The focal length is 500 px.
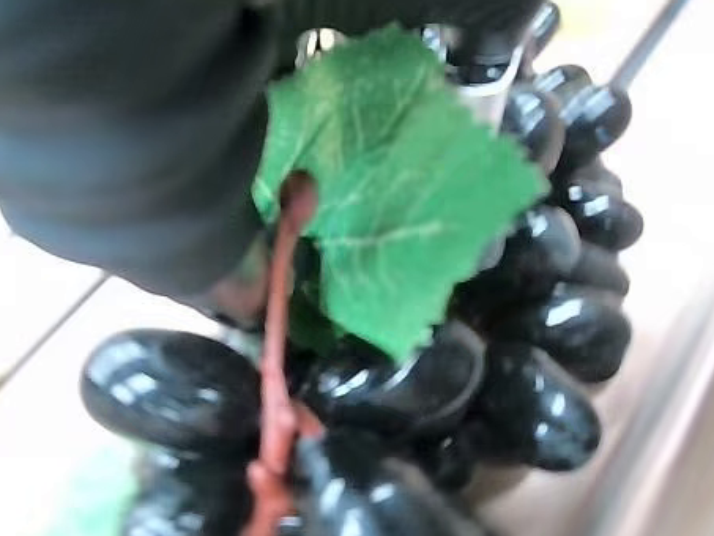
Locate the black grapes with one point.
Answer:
(445, 407)

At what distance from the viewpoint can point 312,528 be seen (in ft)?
0.238

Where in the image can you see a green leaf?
(382,204)

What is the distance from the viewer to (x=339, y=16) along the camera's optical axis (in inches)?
3.07

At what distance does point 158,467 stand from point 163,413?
10 mm

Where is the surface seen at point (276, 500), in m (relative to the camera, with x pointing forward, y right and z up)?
(0.079, -0.013, -0.039)

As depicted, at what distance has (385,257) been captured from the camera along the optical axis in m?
0.089

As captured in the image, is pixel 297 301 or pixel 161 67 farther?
pixel 297 301

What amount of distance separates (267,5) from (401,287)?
49 mm

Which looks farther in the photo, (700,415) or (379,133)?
(700,415)

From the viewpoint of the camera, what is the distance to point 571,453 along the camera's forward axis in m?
0.094

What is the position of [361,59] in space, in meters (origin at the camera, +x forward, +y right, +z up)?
(0.087, 0.001, 0.035)

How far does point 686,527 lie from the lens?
0.452 ft

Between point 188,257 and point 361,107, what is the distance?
0.041m

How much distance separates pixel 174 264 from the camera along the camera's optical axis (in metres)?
0.064

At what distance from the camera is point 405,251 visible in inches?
3.45

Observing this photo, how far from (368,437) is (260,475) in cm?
2.0

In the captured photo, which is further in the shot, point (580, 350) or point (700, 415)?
point (700, 415)

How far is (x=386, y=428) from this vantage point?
87 mm
